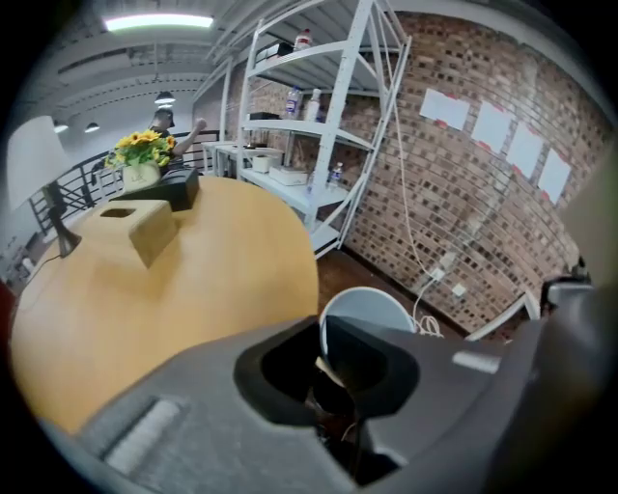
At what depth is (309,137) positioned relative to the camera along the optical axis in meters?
1.133

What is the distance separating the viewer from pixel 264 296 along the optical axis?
19.6 centimetres

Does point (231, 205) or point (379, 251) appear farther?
point (379, 251)

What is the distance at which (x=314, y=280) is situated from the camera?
240mm

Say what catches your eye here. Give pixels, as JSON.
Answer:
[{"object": "paper cup", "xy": [371, 308]}]

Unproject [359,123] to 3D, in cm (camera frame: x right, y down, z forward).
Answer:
(32.5, -91.6, 84.5)

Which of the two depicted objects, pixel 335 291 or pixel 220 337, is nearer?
pixel 220 337

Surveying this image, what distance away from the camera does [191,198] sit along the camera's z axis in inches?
12.36

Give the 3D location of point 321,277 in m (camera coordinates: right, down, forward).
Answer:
(0.046, 0.231, 1.120)

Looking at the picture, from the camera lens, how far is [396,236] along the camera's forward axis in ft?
3.400

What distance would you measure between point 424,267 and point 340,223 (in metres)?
0.792

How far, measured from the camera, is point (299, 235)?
0.326m

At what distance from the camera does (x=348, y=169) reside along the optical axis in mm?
1054

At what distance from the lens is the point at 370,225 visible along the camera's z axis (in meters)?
1.139

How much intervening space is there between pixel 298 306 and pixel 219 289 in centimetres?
11.8

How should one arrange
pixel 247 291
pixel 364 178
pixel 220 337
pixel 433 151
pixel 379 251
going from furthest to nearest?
pixel 379 251, pixel 364 178, pixel 433 151, pixel 247 291, pixel 220 337

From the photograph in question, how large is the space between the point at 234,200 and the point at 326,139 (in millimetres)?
446

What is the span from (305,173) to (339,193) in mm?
278
